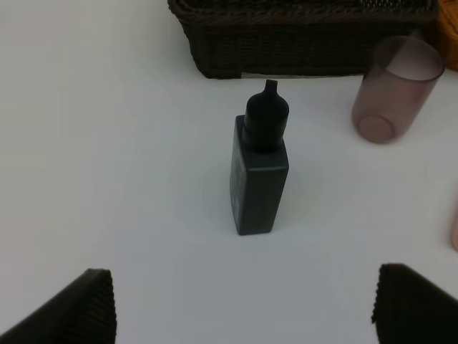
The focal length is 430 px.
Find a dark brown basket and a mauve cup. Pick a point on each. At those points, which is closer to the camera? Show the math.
Dark brown basket: pixel (300, 43), depth ≈ 49.7 cm
Mauve cup: pixel (395, 89), depth ≈ 42.7 cm
Compare the depths: 42.7 < 49.7
Closer: mauve cup
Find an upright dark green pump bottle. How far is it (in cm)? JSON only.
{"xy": [259, 168], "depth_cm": 32.9}
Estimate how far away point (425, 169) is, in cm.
47.6
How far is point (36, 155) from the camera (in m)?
0.456
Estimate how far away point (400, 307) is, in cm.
10.7
